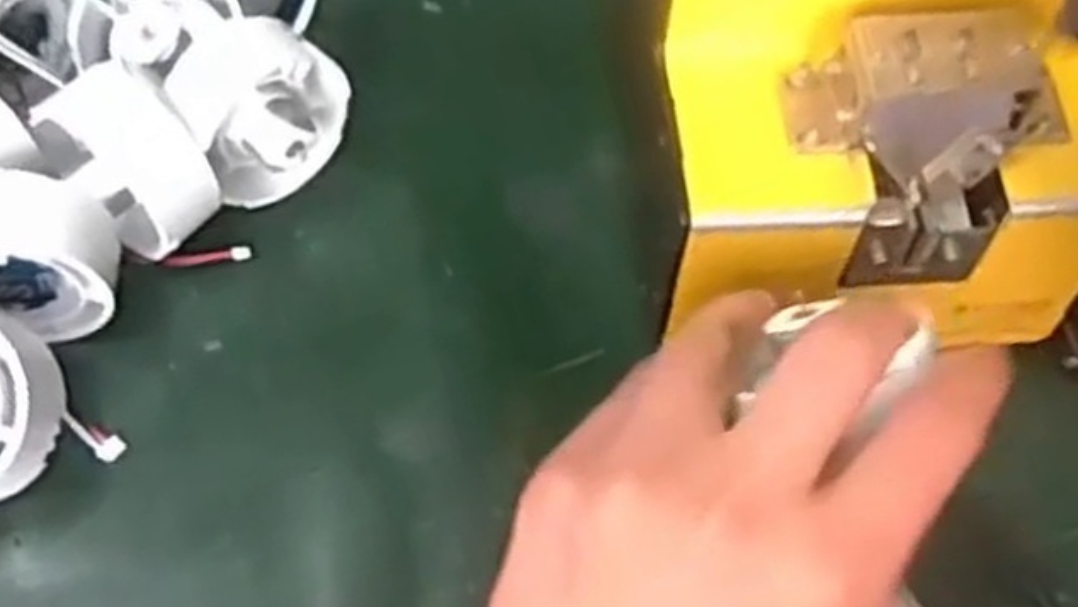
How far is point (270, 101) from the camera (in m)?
0.361
